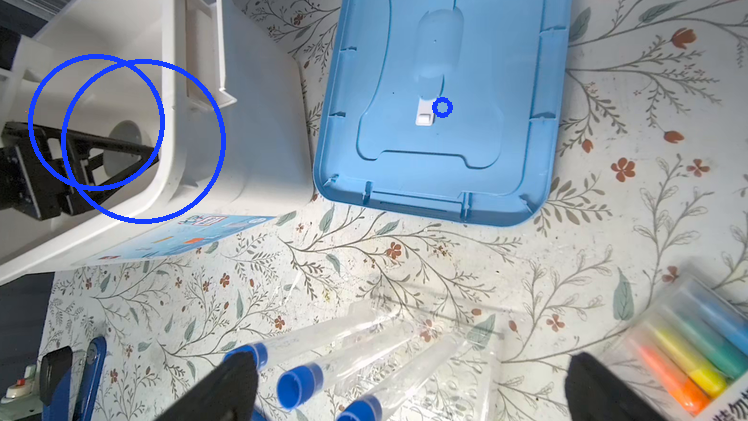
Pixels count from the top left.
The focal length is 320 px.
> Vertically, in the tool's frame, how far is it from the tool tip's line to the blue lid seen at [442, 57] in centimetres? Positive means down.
-5.1
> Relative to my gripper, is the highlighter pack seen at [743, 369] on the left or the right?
right
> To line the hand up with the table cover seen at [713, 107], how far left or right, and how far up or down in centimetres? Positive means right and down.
22.4, -3.1
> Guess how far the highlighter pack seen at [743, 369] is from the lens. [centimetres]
19.5
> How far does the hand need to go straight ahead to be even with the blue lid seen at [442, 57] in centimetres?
28.5
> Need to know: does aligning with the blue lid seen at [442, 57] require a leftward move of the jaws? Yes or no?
no
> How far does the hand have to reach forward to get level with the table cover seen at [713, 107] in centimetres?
16.9
